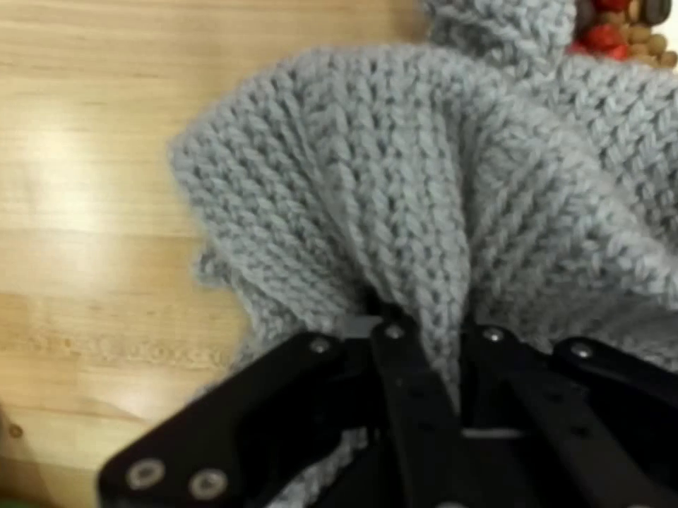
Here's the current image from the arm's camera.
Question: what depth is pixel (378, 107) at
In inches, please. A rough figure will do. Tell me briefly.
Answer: Looks like 5 inches.

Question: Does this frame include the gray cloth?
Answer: yes

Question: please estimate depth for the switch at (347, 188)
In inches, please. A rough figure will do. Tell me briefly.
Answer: This image doesn't seem to have a switch in it.

